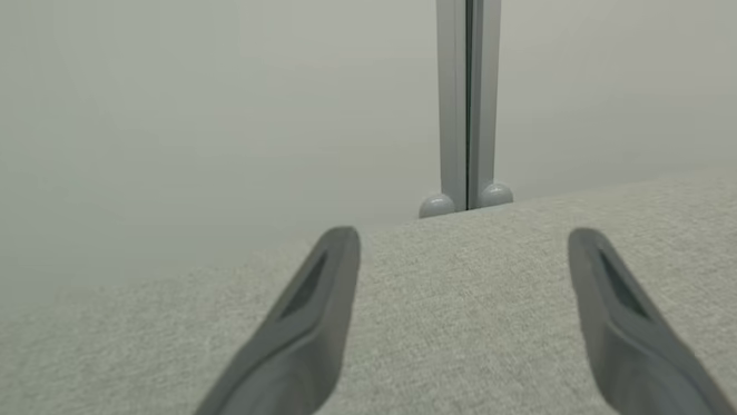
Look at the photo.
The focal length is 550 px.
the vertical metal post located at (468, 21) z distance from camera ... 0.524 m
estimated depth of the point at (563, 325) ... 0.190 m
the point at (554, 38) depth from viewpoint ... 0.544 m
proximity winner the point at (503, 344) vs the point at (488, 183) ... The point at (503, 344)
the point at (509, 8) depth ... 0.521 m
